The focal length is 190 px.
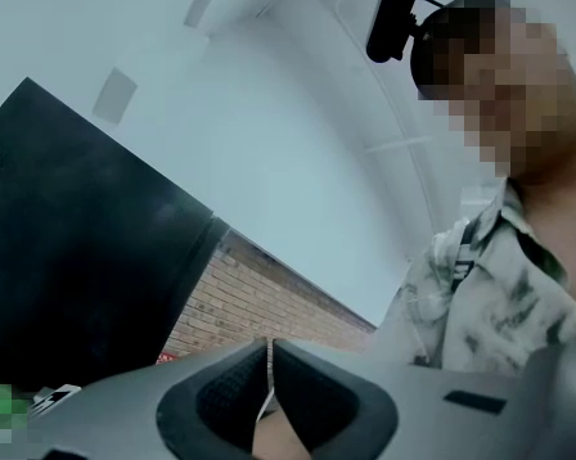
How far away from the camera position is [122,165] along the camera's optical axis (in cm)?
19.8

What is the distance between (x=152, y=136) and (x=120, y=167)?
0.894 m

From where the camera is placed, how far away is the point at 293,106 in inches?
59.50

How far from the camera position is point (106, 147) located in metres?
0.180

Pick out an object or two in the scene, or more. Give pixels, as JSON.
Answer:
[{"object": "fridge", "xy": [50, 256]}]

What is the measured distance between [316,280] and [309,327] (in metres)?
0.535

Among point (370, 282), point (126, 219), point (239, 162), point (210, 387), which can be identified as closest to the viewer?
point (210, 387)

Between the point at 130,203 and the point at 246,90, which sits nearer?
the point at 130,203

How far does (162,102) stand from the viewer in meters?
0.845

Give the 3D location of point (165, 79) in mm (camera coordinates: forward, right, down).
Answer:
(830, -672, -879)

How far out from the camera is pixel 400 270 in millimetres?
3339

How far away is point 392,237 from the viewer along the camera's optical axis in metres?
2.990

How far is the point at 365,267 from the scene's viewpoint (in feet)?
7.852

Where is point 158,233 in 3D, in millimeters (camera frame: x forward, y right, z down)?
(234, -177, 3)

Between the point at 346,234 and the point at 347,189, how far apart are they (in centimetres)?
48.3

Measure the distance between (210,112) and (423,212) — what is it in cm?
318.7

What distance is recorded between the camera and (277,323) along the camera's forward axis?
1575 millimetres

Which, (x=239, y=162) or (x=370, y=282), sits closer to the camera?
(x=239, y=162)
